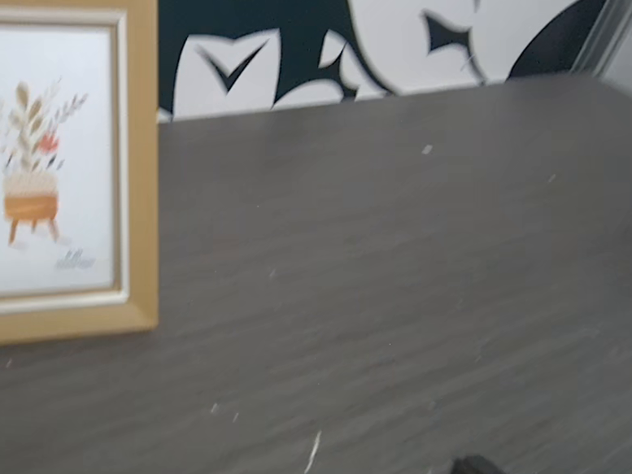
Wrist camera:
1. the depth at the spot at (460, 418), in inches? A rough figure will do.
roughly 14 inches
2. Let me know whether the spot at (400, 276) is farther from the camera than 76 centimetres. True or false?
false
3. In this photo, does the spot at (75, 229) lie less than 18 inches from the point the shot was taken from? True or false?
true
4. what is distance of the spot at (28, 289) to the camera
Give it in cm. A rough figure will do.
roughly 29 centimetres
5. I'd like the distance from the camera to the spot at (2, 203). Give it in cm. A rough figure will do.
roughly 27 centimetres
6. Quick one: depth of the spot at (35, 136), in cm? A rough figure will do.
roughly 27 centimetres
